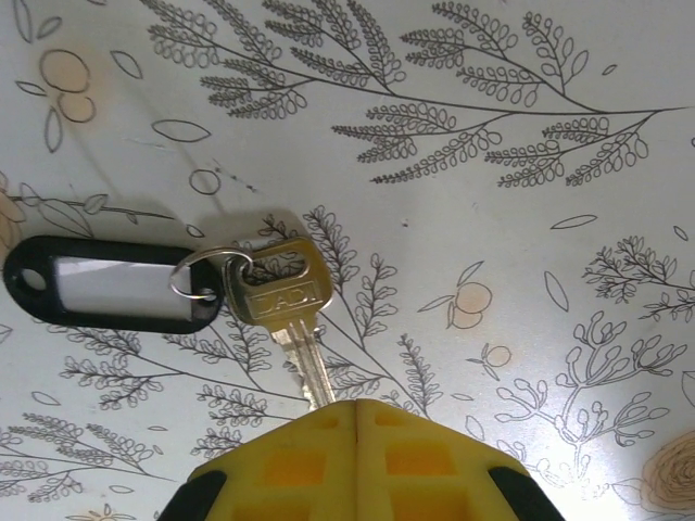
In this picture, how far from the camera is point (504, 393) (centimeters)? 11.9
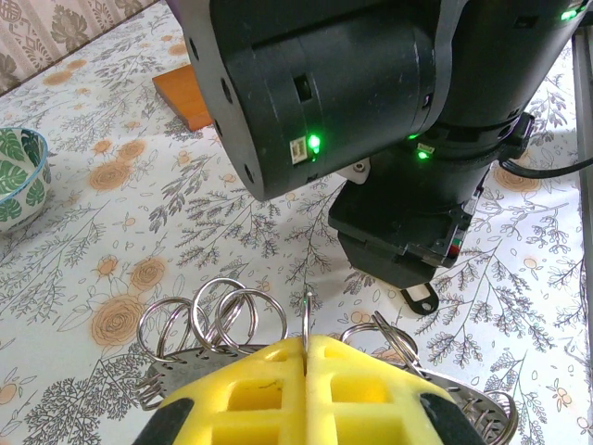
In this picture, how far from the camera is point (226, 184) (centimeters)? 35.2
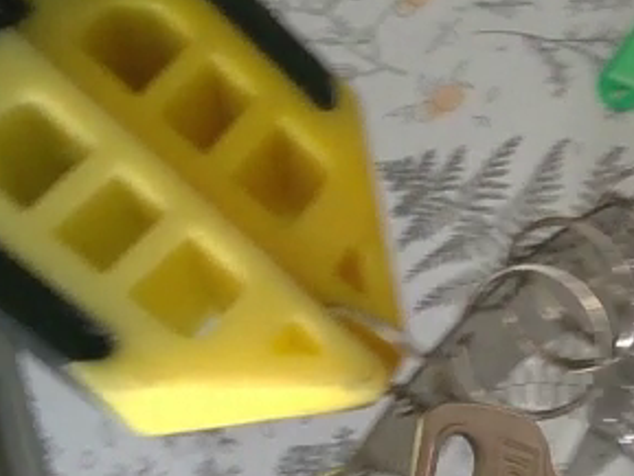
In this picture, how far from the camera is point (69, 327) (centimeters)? 10.1
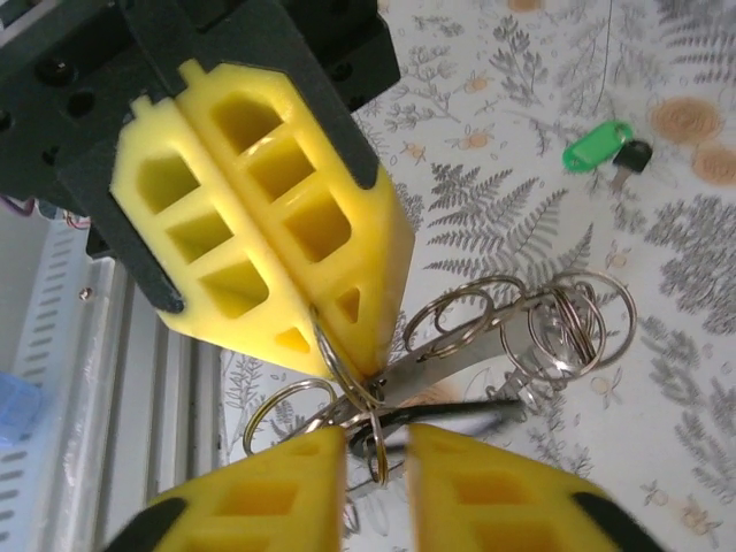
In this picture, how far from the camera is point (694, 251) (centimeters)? 24.4
